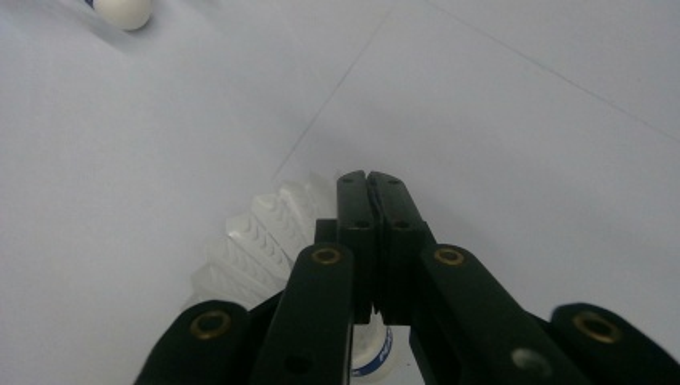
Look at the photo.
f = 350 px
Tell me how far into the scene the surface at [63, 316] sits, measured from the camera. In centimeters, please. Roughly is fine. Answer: 15 centimeters
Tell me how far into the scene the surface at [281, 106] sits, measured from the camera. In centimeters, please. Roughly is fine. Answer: 18 centimeters
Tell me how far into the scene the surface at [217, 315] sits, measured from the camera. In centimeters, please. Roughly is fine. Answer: 6 centimeters
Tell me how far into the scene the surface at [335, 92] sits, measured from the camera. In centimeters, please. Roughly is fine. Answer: 18 centimeters
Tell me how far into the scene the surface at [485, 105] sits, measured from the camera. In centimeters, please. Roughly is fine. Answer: 19 centimeters
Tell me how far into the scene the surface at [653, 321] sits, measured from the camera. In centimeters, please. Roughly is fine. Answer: 17 centimeters
